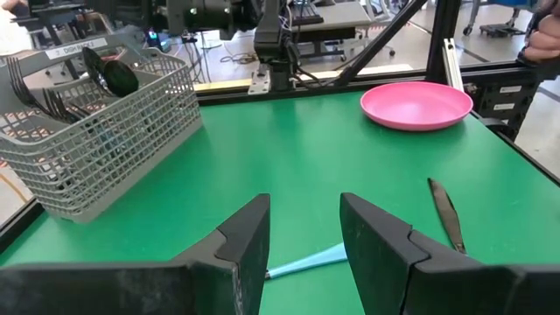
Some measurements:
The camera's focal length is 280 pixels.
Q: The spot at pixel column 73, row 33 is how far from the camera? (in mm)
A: 3574 millimeters
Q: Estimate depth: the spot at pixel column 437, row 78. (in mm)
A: 645 millimeters
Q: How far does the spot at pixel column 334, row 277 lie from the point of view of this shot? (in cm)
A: 28.6 centimeters
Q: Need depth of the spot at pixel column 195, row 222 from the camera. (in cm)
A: 37.1 centimeters
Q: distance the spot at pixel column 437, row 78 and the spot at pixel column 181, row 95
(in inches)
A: 22.0 inches
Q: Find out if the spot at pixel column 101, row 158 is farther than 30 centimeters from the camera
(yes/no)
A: yes
